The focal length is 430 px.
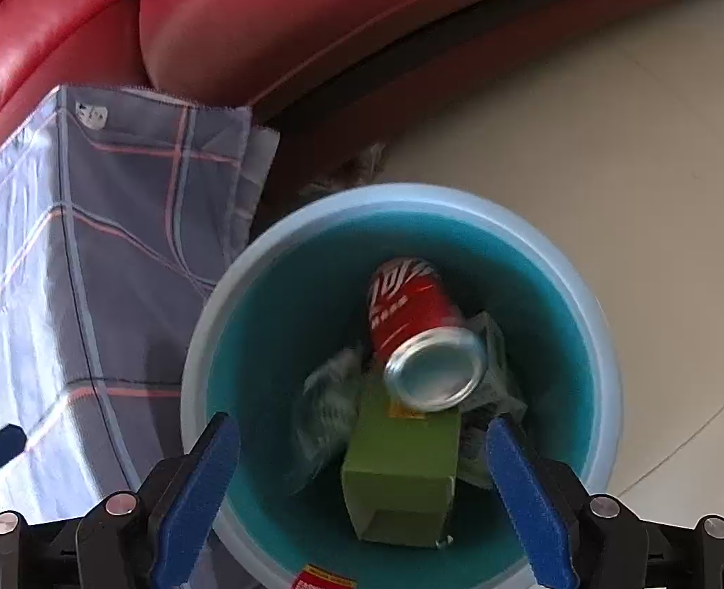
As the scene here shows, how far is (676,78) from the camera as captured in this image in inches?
23.78

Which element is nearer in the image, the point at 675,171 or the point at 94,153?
the point at 94,153

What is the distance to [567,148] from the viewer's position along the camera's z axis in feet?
2.084

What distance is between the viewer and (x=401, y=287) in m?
0.242

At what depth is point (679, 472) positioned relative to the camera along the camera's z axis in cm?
44.1

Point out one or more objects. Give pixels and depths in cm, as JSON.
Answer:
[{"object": "green box", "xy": [404, 474], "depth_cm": 20.1}, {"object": "bin", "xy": [601, 348], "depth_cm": 17.1}, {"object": "cloth", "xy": [93, 293], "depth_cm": 23.9}, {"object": "floor", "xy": [684, 138], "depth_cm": 57.1}]

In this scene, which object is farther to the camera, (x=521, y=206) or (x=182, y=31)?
(x=521, y=206)

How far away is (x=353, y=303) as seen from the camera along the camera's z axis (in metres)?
0.304

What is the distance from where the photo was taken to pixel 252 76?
0.402 m

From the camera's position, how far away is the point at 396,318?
0.745ft

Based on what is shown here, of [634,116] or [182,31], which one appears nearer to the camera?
[182,31]

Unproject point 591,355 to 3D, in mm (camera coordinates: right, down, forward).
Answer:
(106, 27, 176)

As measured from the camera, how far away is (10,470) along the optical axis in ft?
0.659

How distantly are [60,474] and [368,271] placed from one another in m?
0.229

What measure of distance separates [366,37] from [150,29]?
30.3cm

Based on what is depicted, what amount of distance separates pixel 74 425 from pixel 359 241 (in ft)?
0.638

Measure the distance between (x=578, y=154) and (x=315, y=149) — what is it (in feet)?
1.421

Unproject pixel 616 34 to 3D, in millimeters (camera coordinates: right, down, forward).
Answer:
(540, -561, 670)
